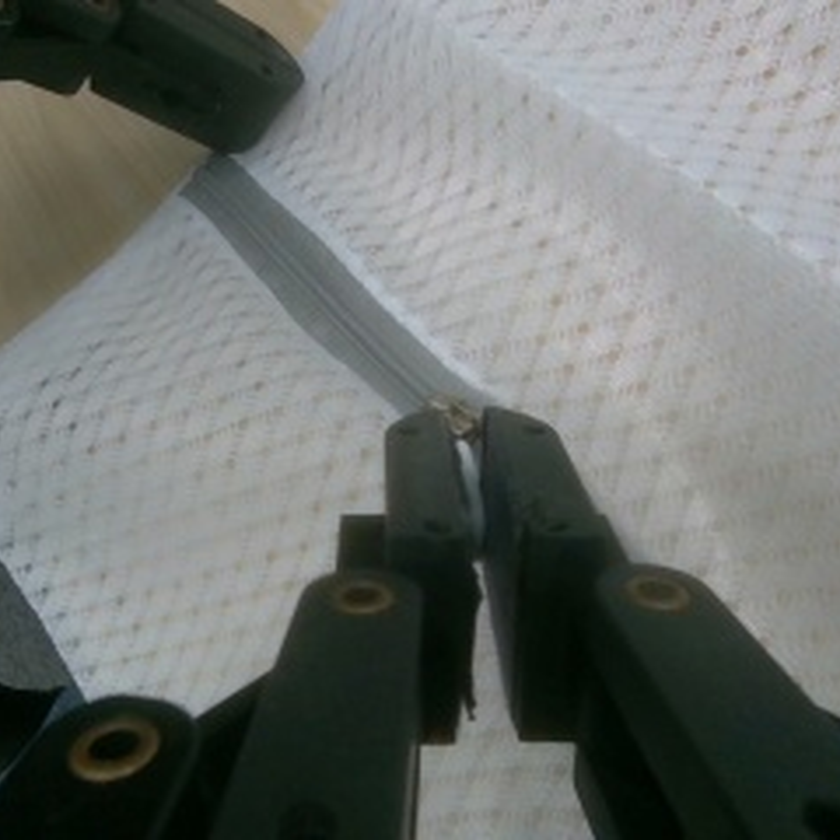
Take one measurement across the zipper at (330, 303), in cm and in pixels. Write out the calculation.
Physical size: about 1.6 cm
Endpoints: (305, 331), (355, 277)
Apparent size = sqrt((355 - 305)^2 + (331 - 277)^2) = 74 px
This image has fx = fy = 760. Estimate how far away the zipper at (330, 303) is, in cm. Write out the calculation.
Depth = focal length * physical size / apparent size = 760 * 1.6 / 74 = 16.4 cm
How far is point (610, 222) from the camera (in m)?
0.15
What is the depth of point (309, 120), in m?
0.18
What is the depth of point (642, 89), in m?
0.15
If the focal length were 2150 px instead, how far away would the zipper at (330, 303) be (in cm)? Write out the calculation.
Depth = focal length * physical size / apparent size = 2150 * 1.6 / 74 = 46.5 cm
